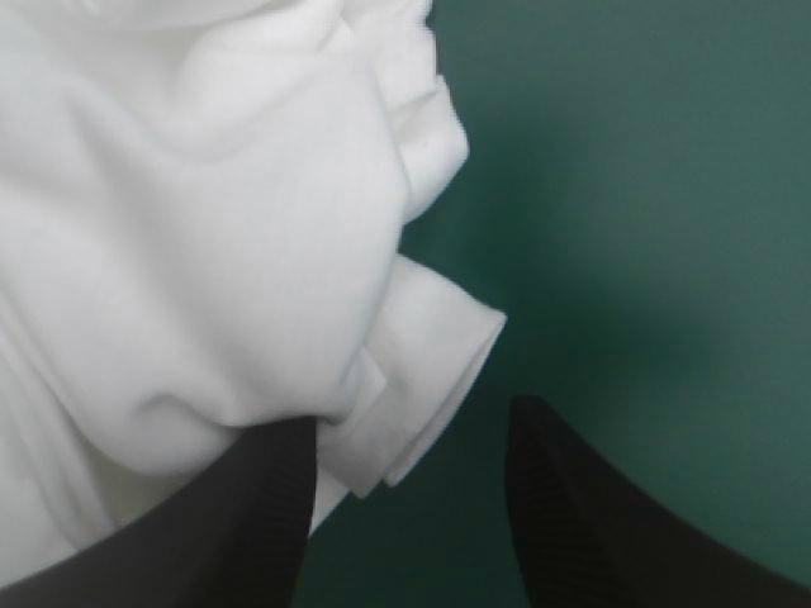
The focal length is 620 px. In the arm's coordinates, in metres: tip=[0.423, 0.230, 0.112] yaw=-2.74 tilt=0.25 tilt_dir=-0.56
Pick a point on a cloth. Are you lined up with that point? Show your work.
Cloth: at (218, 165)
Where the gripper would land: (414, 429)
Offset right in the picture ≈ -0.030 m
Offset up in the picture ≈ 0.052 m
Picture right, in the arm's axes = (cos(yaw), sin(yaw)) = (cos(-2.74), sin(-2.74)) = (-0.920, -0.391)
Picture up, in the arm's axes = (-sin(yaw), cos(yaw)) = (0.391, -0.920)
Move = offset right × picture right + offset up × picture up = -0.030 × (-0.920, -0.391) + 0.052 × (0.391, -0.920) = (0.048, -0.036) m
Goal = tip + move = (0.423, 0.230) + (0.048, -0.036) = (0.471, 0.194) m
Distance to move = √(0.048² + (-0.036)²) = 0.060 m
Lined up (within 0.02 m)? 0.060 ≥ 0.02, so no
